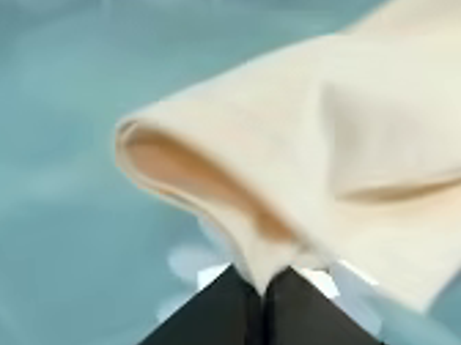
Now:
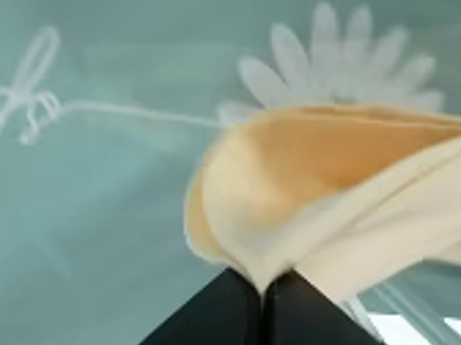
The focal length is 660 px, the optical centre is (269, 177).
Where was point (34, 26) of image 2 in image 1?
out of view
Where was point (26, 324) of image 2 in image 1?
out of view
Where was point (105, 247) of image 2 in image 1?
out of view
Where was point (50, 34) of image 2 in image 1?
out of view
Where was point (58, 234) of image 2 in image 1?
out of view
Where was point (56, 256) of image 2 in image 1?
out of view
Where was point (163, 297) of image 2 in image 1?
out of view
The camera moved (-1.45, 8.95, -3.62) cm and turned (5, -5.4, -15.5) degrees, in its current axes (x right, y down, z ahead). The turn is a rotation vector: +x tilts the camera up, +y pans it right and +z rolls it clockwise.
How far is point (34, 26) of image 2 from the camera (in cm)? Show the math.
Match in image 1: out of view, so can't triangulate
Depth by eye ≈ 24.4 cm
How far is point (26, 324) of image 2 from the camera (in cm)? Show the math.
Match in image 1: out of view, so can't triangulate
Depth by eye ≈ 27.9 cm
